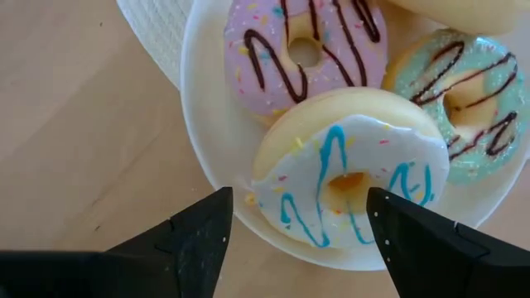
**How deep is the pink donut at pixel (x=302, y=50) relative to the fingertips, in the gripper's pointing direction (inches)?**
about 2 in

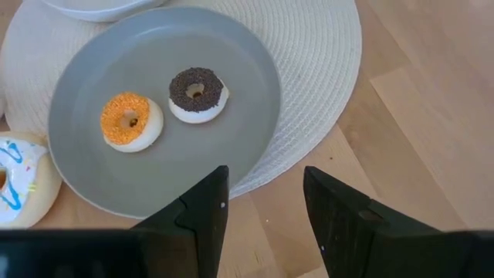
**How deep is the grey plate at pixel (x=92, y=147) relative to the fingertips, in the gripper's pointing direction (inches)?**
about 4 in

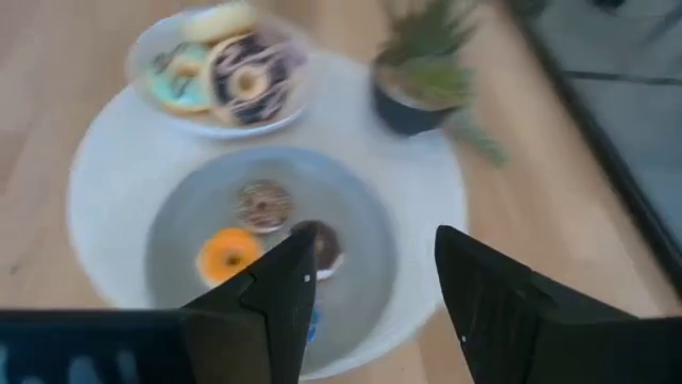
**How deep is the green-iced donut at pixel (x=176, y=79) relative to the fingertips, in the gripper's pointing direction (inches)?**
about 10 in

